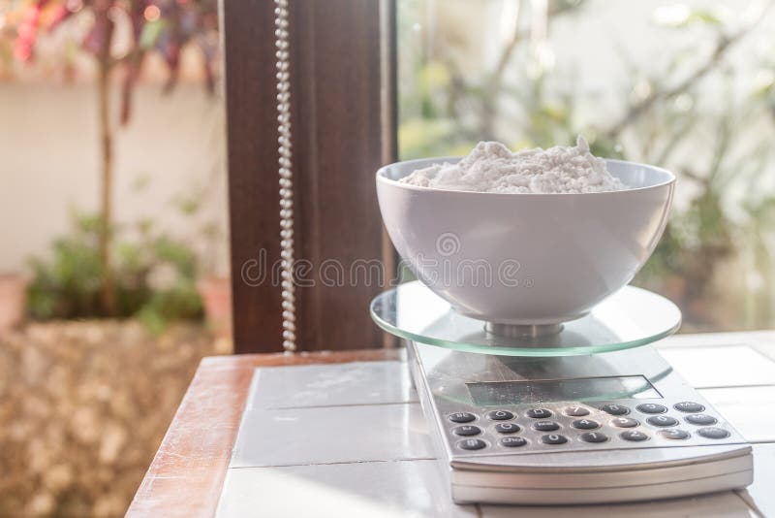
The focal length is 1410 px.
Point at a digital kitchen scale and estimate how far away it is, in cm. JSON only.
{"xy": [563, 404], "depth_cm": 70.9}
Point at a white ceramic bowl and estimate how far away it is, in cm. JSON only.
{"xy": [525, 242], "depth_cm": 70.9}
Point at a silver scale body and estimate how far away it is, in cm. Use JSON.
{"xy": [573, 456], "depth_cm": 66.0}
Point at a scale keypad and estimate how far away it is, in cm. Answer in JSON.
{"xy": [586, 426], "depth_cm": 68.4}
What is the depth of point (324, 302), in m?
0.955
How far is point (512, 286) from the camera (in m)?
0.726
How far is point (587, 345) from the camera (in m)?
0.736
